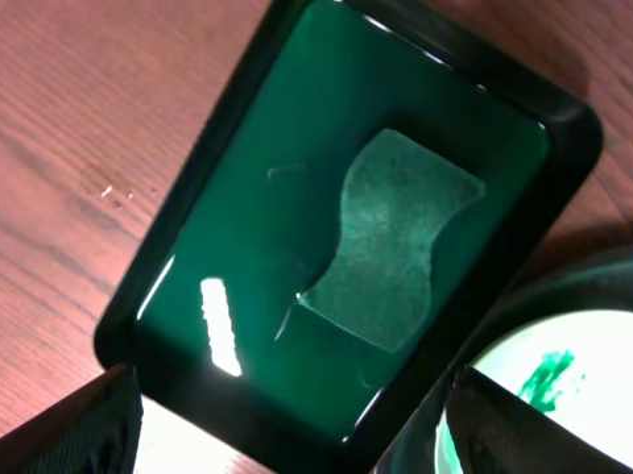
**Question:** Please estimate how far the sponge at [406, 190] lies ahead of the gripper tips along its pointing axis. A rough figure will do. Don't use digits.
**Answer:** six inches

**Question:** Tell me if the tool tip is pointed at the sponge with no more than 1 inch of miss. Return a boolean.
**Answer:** false

